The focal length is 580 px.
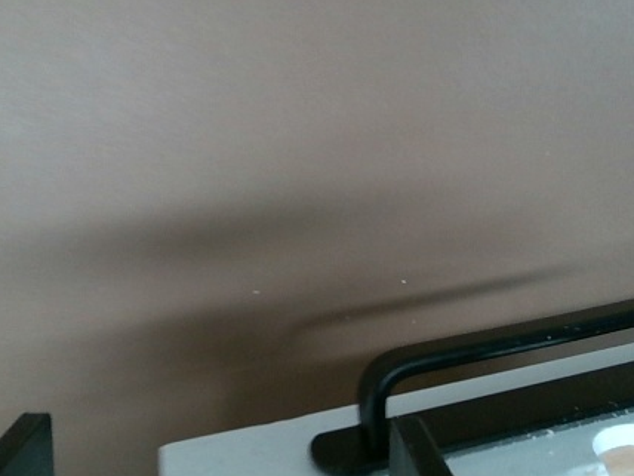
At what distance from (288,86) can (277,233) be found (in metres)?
0.09

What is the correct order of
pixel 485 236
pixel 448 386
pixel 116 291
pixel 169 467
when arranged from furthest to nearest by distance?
pixel 485 236 → pixel 116 291 → pixel 448 386 → pixel 169 467

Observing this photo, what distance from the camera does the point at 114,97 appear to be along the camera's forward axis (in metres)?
0.30

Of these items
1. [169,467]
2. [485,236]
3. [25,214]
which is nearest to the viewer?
[169,467]

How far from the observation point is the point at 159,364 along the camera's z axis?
338 mm

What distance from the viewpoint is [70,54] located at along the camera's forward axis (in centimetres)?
29.2

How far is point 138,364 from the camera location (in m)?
0.33

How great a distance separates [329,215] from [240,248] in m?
0.06

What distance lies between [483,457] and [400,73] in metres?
0.22

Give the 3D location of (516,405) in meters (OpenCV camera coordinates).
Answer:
(0.078, 0.066, 0.239)

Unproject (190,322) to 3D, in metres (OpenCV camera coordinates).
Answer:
(-0.076, 0.050, 0.339)

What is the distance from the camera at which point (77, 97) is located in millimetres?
297

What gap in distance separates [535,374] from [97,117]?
25.0 centimetres

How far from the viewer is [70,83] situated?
0.967ft

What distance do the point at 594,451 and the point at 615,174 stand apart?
0.786ft

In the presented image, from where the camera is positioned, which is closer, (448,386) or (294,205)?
(448,386)

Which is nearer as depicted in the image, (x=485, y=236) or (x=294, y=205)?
(x=294, y=205)

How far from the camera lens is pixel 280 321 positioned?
357 millimetres

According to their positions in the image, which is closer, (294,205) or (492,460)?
(492,460)

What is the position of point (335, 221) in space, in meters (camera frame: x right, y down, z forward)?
(0.011, -0.010, 0.356)

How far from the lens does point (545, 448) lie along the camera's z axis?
0.23 metres

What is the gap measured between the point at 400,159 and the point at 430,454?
251 millimetres

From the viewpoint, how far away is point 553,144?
39.3 centimetres
